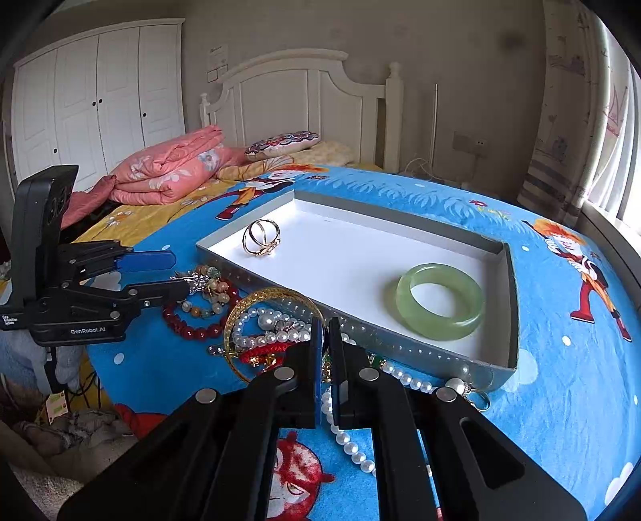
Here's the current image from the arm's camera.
the tray @ (401, 217) to the pearls @ (280, 335) straight line (cm):
20.1
the tray @ (401, 217) distance to camera (cm):
28.0
distance camera to the pearls @ (280, 335) (cm):
15.7
point (175, 318) z-depth (cm):
18.3
closest between point (347, 402) and point (404, 121):
point (347, 402)
